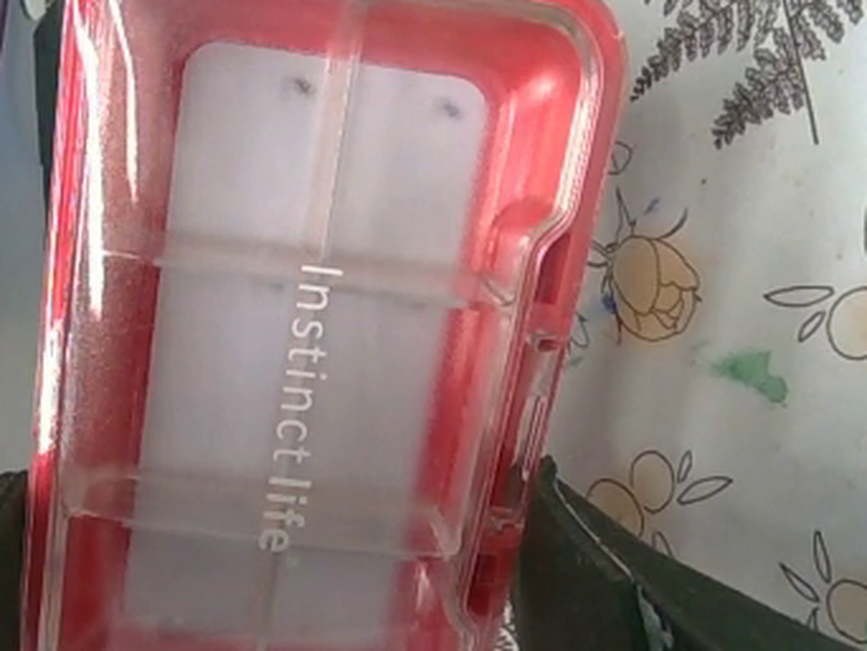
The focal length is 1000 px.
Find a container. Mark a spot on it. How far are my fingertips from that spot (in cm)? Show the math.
Where the fingertips would meet: at (278, 491), depth ≈ 14.9 cm
Container: at (333, 148), depth ≈ 12.7 cm
Forward = object depth - fingertip depth = 12.7 - 14.9 = -2.2 cm
Right of the fingertips ≈ 0.7 cm
Down from the fingertips ≈ -4.6 cm
Distance = sqrt(forward^2 + right^2 + down^2) = sqrt((-2.2)^2 + 0.7^2 + (-4.6)^2) = 5.1 cm
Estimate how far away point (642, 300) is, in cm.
16.5
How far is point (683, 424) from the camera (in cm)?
15.8
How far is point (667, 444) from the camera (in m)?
0.160
